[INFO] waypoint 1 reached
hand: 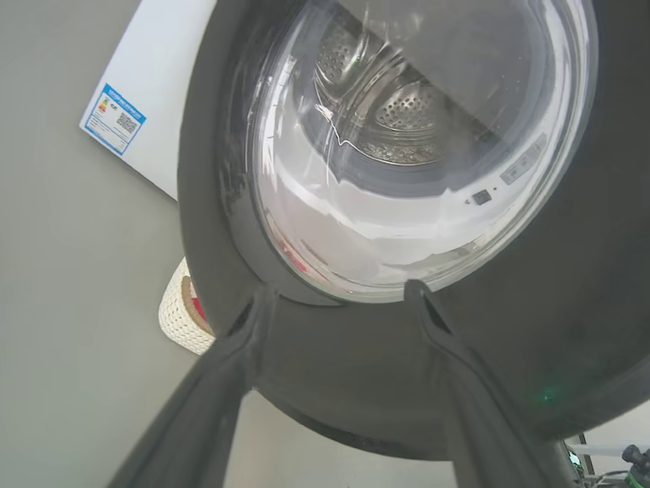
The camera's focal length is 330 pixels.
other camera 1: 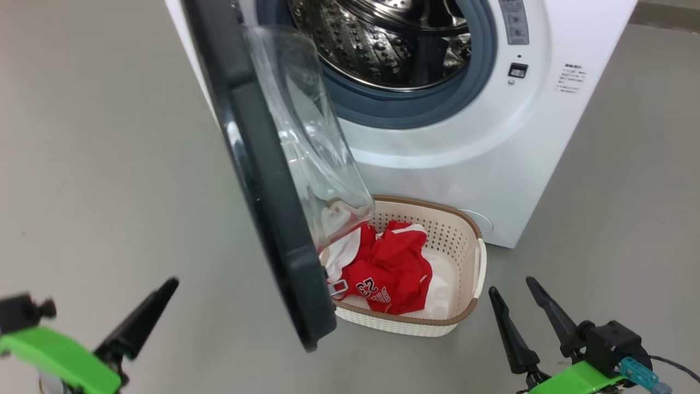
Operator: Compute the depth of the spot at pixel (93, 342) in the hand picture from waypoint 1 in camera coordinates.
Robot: 472 millimetres.
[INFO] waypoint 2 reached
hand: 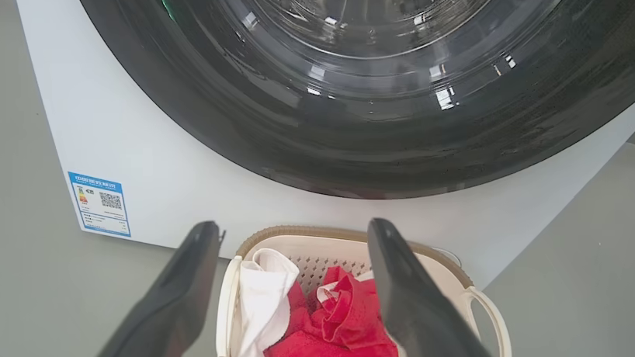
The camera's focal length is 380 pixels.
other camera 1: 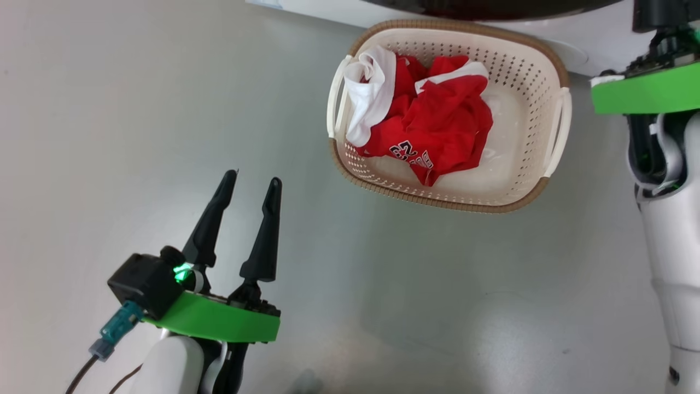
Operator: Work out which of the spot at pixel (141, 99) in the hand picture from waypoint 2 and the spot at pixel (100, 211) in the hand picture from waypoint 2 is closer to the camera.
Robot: The spot at pixel (141, 99) in the hand picture from waypoint 2.
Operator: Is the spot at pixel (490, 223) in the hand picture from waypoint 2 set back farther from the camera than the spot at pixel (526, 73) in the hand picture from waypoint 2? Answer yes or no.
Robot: Yes.
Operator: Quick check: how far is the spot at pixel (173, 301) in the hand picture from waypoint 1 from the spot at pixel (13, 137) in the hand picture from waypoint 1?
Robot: 346 millimetres.
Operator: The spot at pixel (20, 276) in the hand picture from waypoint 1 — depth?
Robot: 438 millimetres.
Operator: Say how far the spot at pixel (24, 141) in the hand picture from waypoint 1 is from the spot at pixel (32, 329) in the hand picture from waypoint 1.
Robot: 296 millimetres.
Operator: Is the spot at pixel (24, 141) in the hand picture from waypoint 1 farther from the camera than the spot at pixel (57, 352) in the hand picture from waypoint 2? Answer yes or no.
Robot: Yes.
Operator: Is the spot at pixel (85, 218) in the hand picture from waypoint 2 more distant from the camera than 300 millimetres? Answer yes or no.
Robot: Yes.
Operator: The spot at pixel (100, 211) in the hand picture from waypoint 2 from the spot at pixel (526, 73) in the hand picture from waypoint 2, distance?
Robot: 511 millimetres.
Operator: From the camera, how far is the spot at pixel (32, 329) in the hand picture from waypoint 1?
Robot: 423 millimetres.
